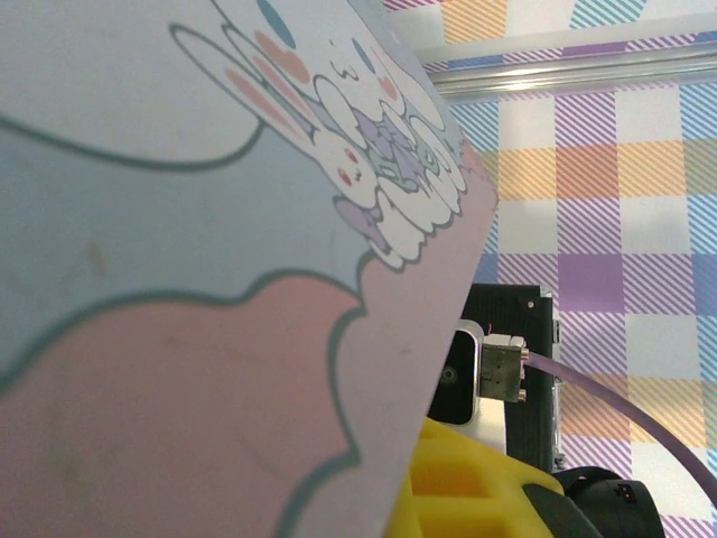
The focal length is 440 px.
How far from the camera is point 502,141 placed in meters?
0.733

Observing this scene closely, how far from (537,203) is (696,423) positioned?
0.374 metres

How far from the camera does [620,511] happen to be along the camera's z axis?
222 millimetres

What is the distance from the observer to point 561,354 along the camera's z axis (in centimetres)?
64.7

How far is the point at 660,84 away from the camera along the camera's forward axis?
68.5 centimetres

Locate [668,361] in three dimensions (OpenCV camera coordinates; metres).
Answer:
(0.445, 0.128, 0.613)

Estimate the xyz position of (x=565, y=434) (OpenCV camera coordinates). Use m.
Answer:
(0.305, 0.235, 0.625)

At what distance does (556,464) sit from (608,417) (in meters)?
0.194

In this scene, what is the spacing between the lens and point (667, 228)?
0.644m

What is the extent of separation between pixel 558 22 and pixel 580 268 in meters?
0.358

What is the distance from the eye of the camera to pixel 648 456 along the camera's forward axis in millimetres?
595

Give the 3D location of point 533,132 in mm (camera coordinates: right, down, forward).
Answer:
(300, -227, 722)

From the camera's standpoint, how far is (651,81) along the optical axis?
683mm

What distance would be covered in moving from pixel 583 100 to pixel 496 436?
0.702 meters

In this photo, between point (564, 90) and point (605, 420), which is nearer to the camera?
point (605, 420)

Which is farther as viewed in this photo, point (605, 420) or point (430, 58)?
point (430, 58)

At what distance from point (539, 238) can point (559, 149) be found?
0.497ft

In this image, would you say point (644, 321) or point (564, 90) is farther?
point (564, 90)

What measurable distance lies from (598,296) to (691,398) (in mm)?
177

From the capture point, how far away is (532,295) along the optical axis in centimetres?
49.6

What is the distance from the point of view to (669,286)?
62.9 cm
